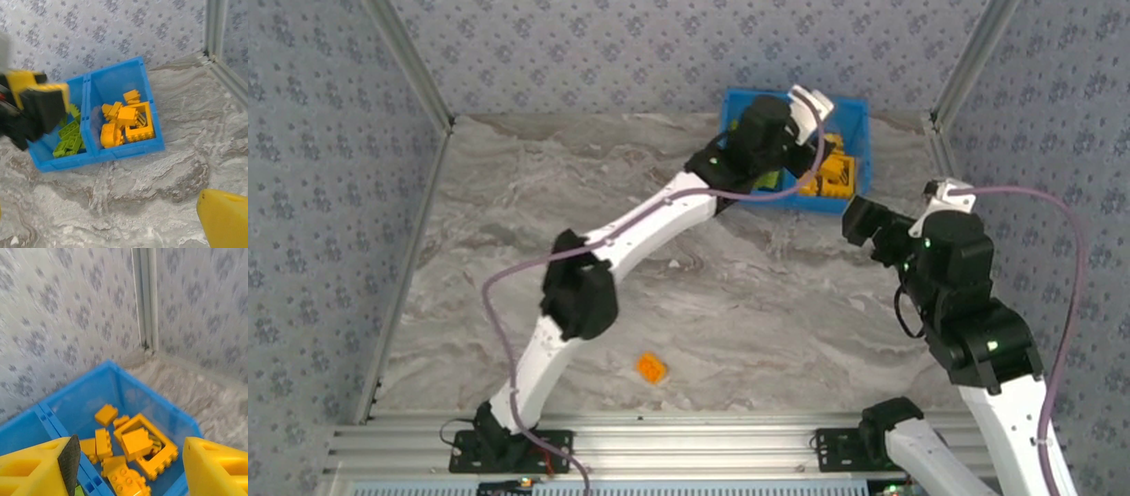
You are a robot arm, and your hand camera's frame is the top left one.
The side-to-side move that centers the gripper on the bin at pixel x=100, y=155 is 0.4 in to the right.
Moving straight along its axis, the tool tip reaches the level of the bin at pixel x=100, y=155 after 12.1 in.
